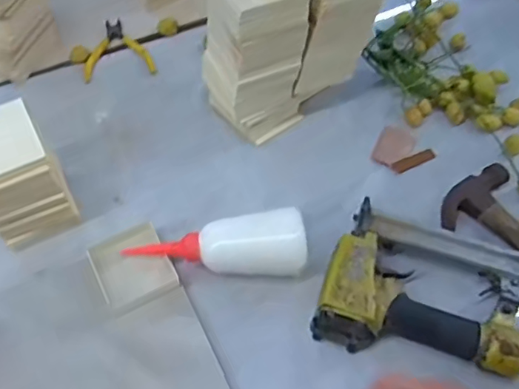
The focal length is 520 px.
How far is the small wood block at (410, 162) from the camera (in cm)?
59.2
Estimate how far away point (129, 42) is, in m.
0.715
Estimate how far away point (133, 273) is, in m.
0.496
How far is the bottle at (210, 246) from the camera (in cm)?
49.6
